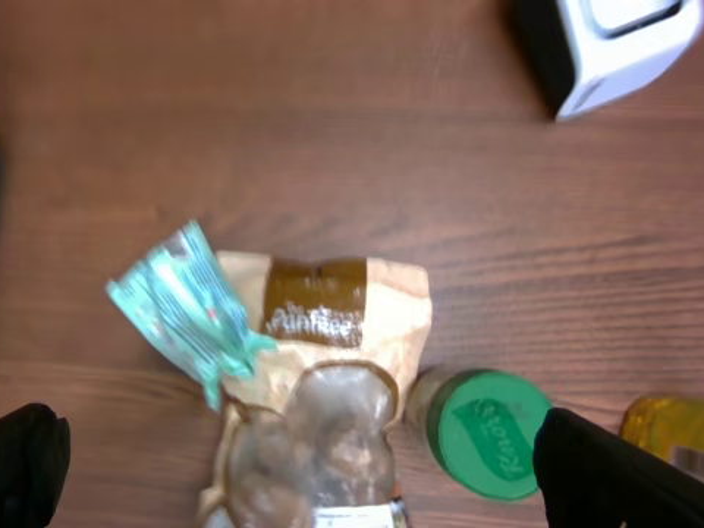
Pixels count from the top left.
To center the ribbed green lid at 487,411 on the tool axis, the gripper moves 10.6 cm to the right and 10.8 cm down.
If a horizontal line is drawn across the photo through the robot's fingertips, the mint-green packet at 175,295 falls above it.
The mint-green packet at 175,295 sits 23.1 cm from the gripper's fingertips.
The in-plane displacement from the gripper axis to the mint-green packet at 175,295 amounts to 7.4 cm to the left and 8.4 cm down.
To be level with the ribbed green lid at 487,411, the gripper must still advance 12.1 cm.
